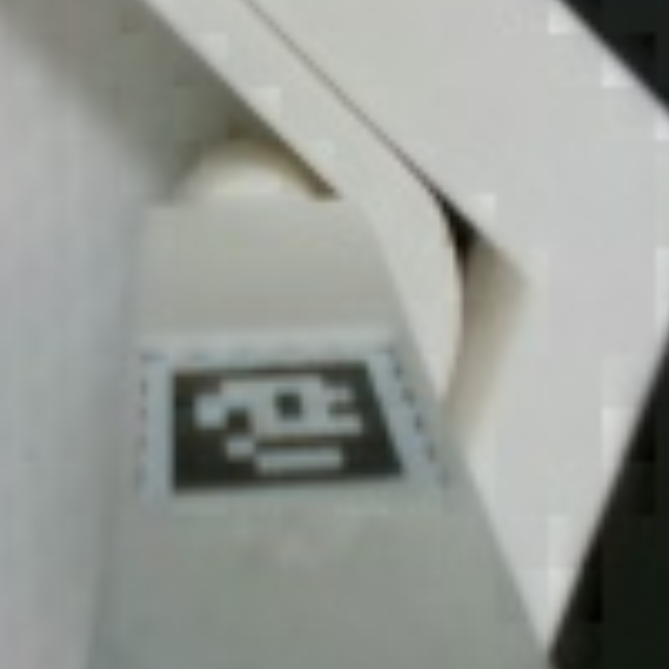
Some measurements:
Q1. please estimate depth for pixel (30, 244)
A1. 17.3 centimetres.

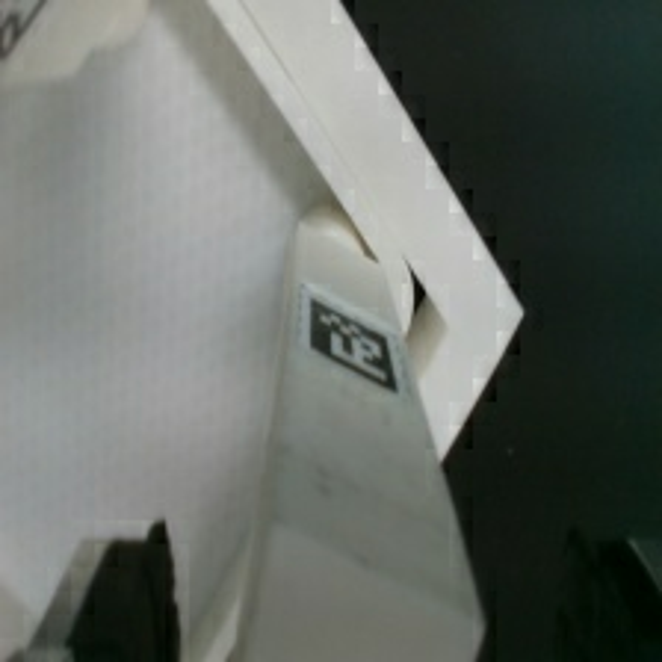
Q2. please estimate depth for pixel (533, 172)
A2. 19.0 centimetres.

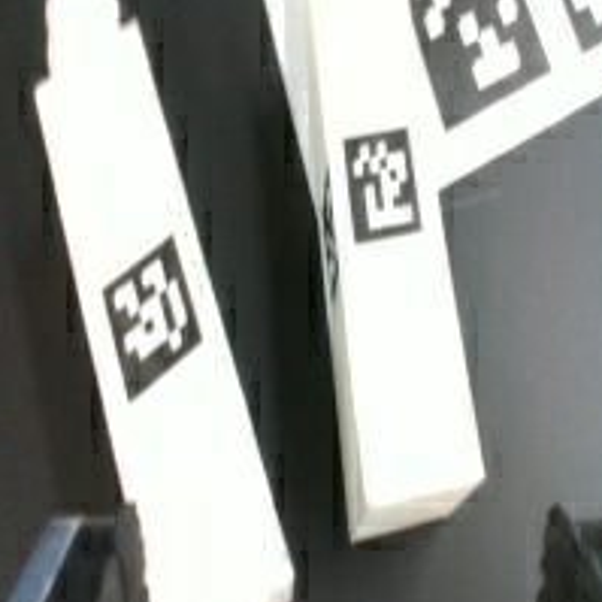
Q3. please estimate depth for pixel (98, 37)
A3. 15.2 centimetres.

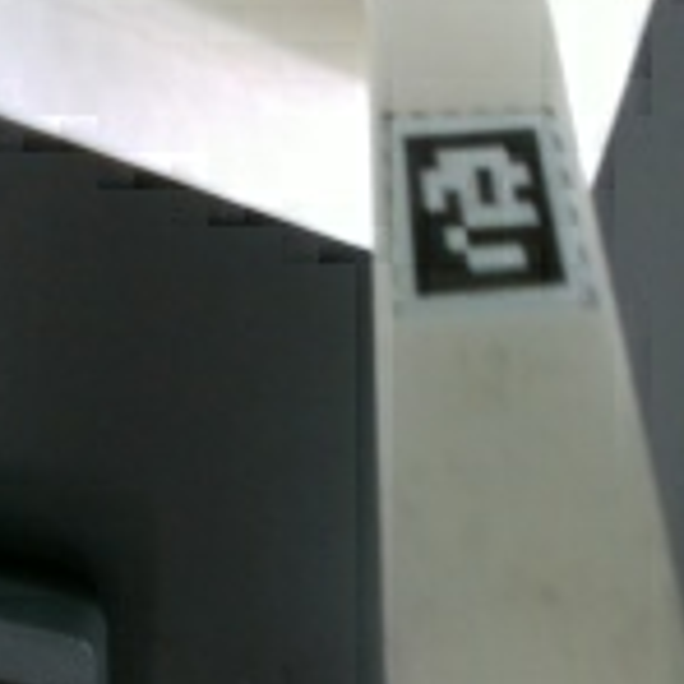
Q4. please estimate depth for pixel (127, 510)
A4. 26.9 centimetres.

